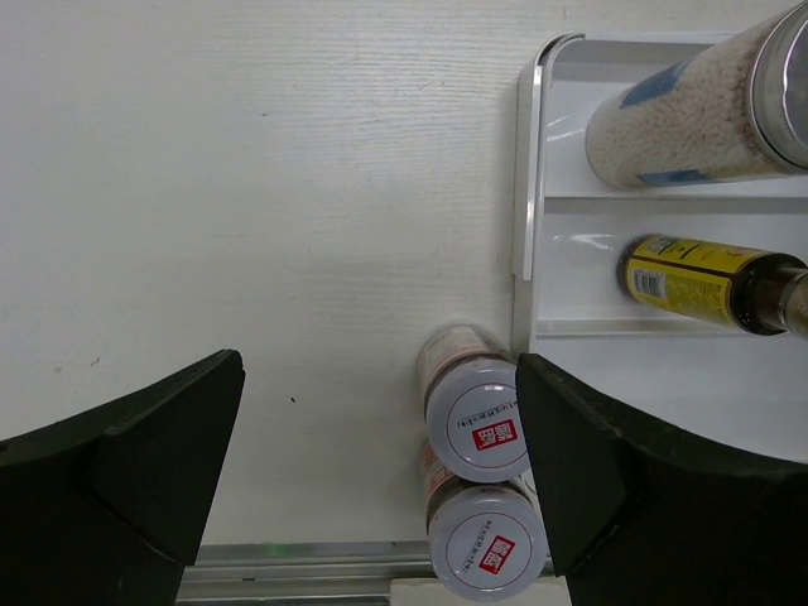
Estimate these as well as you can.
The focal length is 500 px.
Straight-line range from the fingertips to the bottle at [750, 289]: 170 mm.
